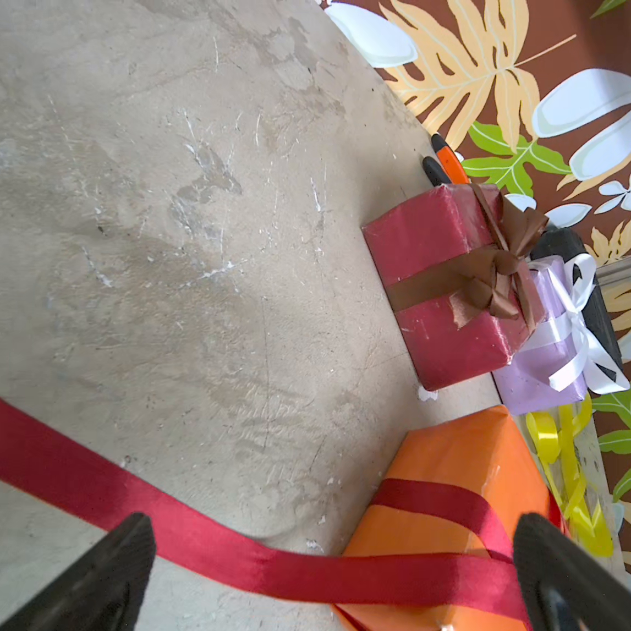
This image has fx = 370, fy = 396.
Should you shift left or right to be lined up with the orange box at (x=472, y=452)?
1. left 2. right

2

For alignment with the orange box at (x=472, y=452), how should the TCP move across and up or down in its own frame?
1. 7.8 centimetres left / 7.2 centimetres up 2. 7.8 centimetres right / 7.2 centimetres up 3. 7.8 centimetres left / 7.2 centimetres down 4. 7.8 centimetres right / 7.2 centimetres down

4

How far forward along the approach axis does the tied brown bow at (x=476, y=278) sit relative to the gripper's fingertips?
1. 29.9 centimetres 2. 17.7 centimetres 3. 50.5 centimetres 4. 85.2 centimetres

2

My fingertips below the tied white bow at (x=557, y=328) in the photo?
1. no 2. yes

2

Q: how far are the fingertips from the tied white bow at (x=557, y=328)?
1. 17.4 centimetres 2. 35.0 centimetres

2

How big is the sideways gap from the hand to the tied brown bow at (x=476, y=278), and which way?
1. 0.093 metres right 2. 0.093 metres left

1

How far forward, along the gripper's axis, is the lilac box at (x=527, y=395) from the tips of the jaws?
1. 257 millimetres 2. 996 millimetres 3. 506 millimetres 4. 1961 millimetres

1

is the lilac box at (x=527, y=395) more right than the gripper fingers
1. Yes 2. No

1

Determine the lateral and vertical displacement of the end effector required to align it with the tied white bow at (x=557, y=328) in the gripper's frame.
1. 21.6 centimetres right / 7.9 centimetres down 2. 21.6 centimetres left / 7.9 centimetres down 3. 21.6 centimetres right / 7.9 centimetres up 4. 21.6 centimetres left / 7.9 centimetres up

1

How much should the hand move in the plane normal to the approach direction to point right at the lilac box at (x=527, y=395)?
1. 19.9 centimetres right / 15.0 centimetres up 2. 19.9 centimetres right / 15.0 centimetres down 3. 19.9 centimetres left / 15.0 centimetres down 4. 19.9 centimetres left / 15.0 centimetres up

2

